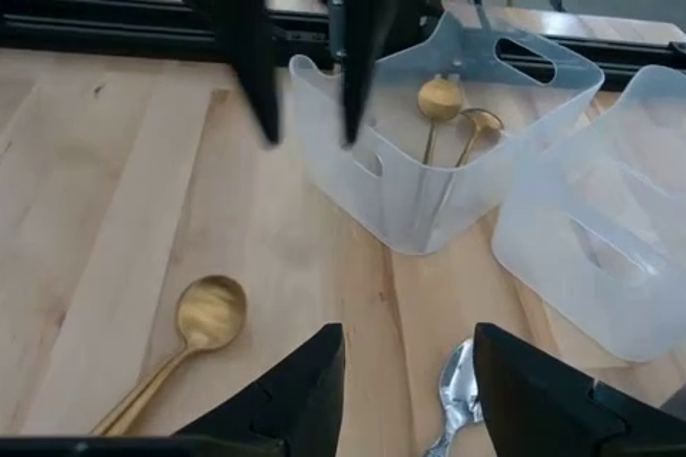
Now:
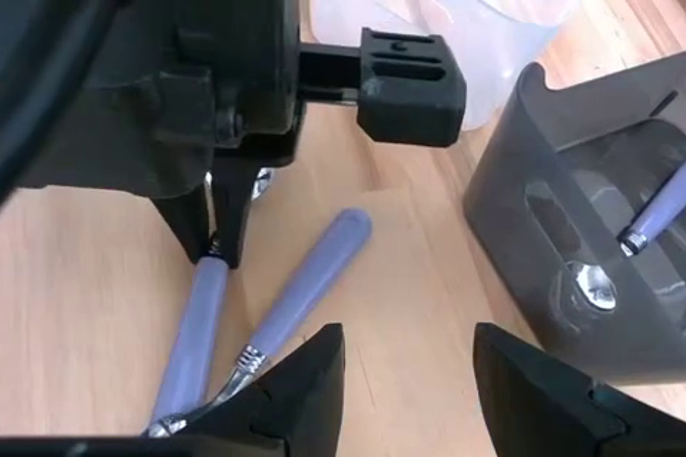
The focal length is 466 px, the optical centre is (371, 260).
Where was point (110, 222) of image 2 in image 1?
hidden
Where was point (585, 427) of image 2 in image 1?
on the gripper
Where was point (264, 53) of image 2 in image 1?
moved
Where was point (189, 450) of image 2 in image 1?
on the gripper
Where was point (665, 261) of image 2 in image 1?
out of view
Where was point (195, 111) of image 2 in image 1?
moved
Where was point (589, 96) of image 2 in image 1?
out of view
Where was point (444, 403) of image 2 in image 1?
out of view
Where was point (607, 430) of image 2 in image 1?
on the gripper
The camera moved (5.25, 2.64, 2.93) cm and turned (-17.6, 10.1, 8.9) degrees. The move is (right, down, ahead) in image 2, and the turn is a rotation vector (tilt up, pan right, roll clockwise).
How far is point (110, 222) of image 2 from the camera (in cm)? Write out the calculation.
In image 1: hidden, so can't triangulate
Estimated depth ≈ 21.0 cm
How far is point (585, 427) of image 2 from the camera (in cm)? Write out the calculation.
In image 1: it moves with the camera, so can't triangulate
Estimated depth ≈ 6.3 cm
